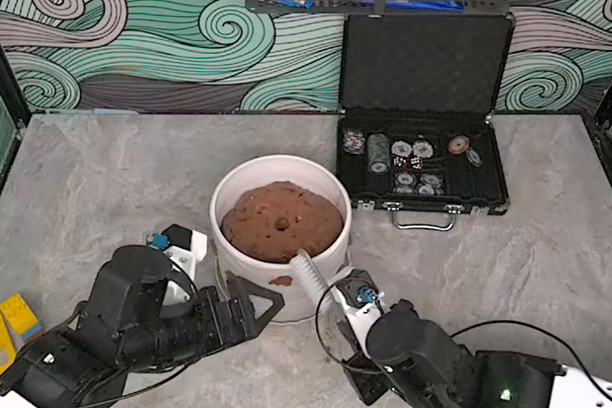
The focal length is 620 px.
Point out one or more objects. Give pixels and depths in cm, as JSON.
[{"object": "black poker chip case", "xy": [417, 135], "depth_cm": 118.5}]
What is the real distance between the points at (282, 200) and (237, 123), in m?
0.305
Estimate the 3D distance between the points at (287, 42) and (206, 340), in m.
0.664
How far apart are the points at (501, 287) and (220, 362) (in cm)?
45.9
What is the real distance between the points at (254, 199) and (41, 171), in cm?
44.5
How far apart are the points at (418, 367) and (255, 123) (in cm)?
74.8
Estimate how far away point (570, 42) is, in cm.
114.9
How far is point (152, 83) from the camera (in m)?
1.218
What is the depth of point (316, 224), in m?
0.920
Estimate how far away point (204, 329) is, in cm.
64.3
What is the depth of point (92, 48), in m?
1.162
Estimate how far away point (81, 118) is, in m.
1.230
